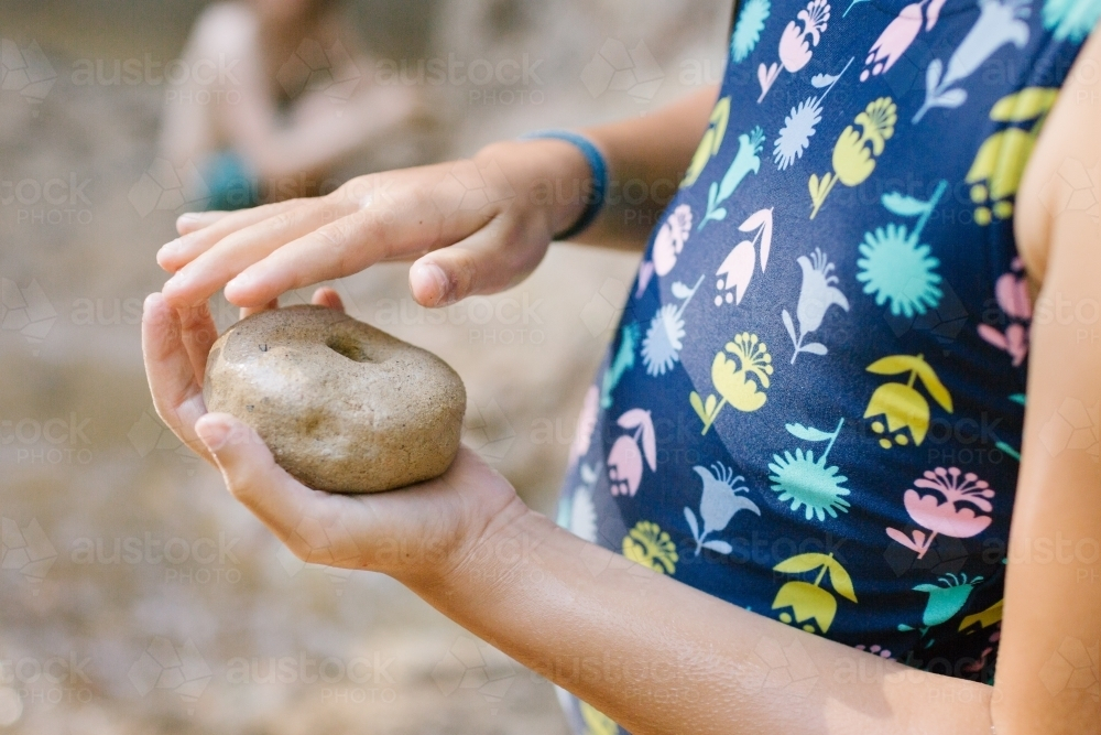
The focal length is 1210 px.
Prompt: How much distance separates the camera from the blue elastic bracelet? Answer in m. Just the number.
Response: 0.569

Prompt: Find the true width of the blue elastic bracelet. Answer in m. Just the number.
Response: 0.045

